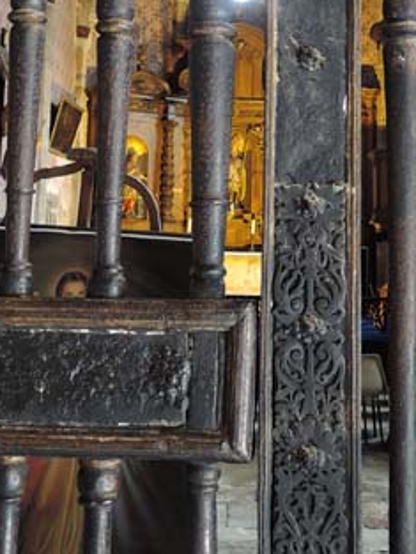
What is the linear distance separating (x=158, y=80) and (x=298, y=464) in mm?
25138

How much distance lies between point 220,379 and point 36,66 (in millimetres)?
530

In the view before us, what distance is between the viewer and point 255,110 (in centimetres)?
2656

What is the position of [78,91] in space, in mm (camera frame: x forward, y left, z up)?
(21263, 2711, 3901)

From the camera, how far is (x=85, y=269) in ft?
8.20

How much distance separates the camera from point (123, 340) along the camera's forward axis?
1.40 meters

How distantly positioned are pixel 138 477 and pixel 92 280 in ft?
3.80

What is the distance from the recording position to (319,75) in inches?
54.7

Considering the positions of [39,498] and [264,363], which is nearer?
[264,363]

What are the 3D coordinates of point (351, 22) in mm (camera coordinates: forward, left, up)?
(1386, -201, 358)

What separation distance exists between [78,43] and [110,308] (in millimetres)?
20430

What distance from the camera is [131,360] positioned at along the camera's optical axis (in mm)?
1402

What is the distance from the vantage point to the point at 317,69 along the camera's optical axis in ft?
4.56

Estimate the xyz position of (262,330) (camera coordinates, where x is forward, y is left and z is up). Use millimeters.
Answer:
(1393, -75, -71)

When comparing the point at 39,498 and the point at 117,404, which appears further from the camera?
the point at 39,498

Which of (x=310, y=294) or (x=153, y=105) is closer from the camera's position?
(x=310, y=294)

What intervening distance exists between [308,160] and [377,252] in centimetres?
1477

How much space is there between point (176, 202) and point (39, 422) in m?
24.7

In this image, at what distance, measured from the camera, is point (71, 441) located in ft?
4.60

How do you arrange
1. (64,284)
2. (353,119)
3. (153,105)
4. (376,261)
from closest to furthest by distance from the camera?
(353,119) < (64,284) < (376,261) < (153,105)

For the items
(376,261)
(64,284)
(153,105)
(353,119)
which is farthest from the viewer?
(153,105)

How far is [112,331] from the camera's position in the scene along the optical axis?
1396 mm

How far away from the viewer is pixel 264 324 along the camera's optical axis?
4.57ft
